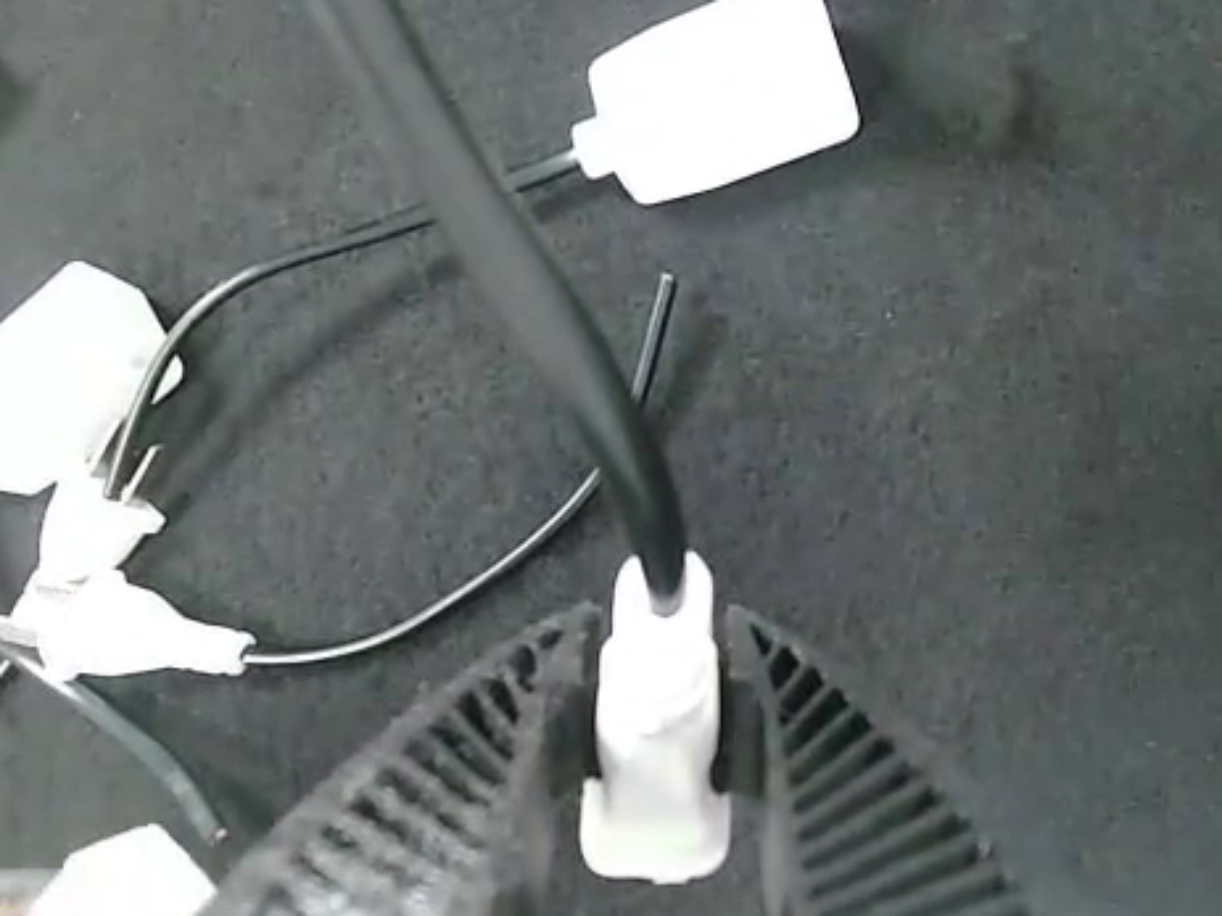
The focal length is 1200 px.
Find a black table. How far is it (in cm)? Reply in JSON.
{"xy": [1212, 381], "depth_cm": 20.9}
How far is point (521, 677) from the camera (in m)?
0.115
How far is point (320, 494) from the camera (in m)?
0.253
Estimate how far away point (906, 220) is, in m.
0.229
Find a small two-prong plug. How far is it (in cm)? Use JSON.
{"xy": [655, 777], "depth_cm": 11.8}
